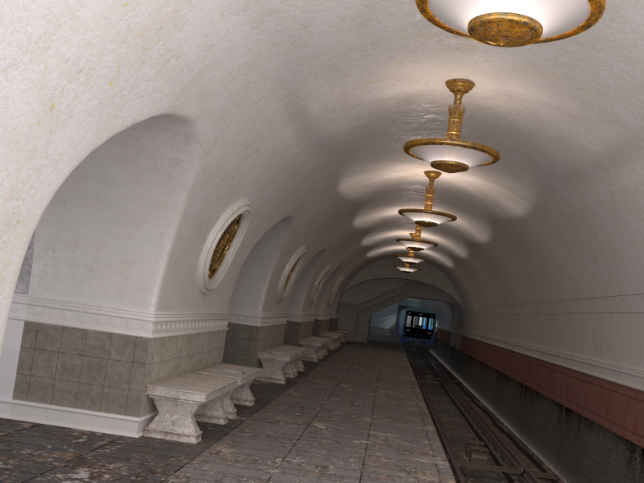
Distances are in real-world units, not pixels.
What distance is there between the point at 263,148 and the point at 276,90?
4.33ft

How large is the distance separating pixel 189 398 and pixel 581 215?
19.5ft

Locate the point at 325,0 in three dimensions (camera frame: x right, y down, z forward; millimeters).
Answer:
(27, -1752, 5366)

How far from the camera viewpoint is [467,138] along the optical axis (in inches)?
388

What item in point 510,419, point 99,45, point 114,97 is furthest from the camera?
point 510,419

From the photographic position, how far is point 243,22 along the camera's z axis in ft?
16.8

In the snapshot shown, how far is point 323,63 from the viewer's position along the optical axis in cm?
656

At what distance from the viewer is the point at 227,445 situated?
723 cm

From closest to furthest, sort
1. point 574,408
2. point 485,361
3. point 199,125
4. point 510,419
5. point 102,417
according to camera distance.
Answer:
point 199,125
point 102,417
point 574,408
point 510,419
point 485,361

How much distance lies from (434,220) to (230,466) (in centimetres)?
680

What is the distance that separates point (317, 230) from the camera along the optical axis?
14764 mm

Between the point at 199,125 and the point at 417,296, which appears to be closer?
the point at 199,125

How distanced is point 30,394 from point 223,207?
279 centimetres

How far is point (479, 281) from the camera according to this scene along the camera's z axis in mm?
23122

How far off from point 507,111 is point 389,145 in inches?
97.8

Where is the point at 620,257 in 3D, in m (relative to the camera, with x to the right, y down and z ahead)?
(3.89, 0.20, 9.34)

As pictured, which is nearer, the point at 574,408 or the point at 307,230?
the point at 574,408

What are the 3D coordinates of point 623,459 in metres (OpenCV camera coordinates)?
(4.08, 2.95, 9.59)

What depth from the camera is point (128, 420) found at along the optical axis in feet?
23.3

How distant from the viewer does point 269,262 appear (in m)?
13.1

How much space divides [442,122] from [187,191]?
3.77m

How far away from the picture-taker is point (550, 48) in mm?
6231
